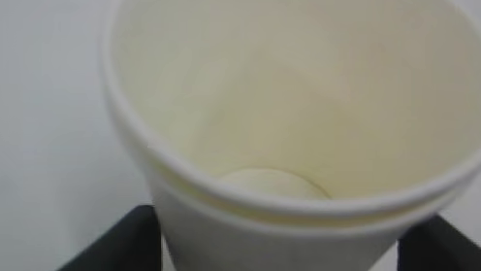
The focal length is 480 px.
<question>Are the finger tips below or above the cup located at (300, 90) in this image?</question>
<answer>Below</answer>
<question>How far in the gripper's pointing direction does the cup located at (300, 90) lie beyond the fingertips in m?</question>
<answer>~0.030 metres</answer>
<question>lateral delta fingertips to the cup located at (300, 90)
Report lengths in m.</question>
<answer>Right: 0.006 metres</answer>
